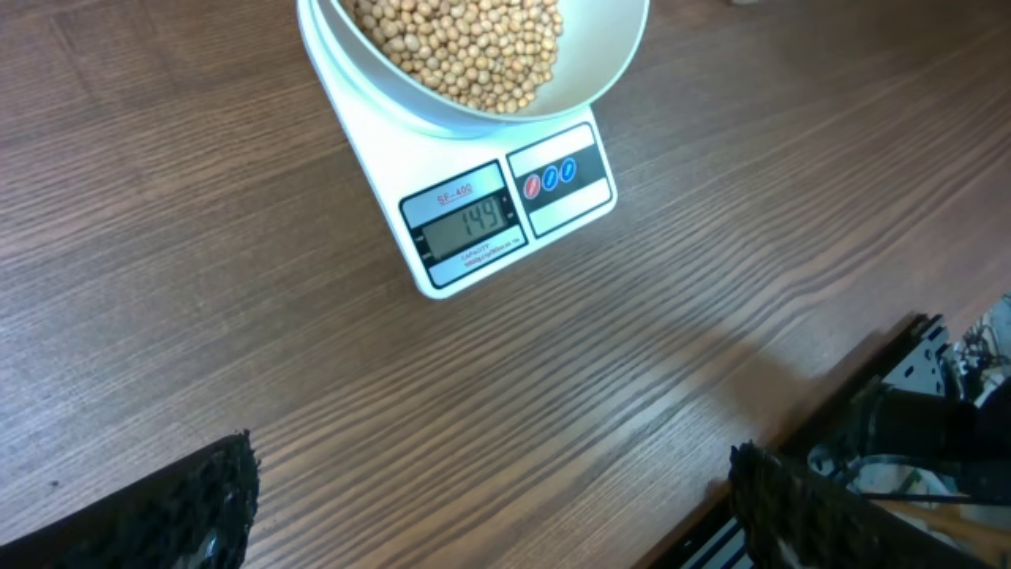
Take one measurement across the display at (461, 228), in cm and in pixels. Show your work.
Physical size ≈ 4.8 cm
Edge pixels: (429, 244), (500, 210)
Apparent size = √((500 − 429)² + (244 − 210)²) = 79 px
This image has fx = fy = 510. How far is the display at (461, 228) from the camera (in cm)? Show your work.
Distance = focal length × physical size / apparent size = 510 × 4.8 / 79 = 31.0 cm
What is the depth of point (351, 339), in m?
0.289
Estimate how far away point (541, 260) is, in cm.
34.1
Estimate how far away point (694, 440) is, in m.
0.395
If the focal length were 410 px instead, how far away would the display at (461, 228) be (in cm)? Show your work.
Distance = focal length × physical size / apparent size = 410 × 4.8 / 79 = 24.9 cm
